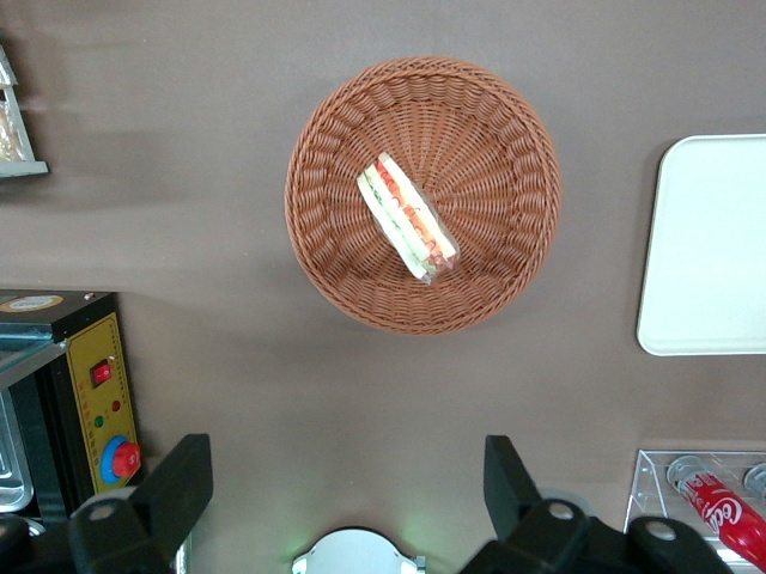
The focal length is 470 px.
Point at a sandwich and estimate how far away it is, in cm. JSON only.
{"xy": [407, 218], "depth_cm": 45.9}
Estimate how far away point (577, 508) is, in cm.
10.4
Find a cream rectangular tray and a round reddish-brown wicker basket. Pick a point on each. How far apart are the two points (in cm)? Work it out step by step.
Cream rectangular tray: at (709, 245), depth: about 55.2 cm
Round reddish-brown wicker basket: at (491, 130), depth: about 51.0 cm
Offset in the image plane: about 29.7 cm
Depth offset = 55.2 - 51.0 = 4.2 cm
Total distance = sqrt(offset in the image plane^2 + depth offset^2) = sqrt(29.7^2 + 4.2^2) = 30.0 cm
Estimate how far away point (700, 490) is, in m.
0.583
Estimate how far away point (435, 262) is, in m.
0.438
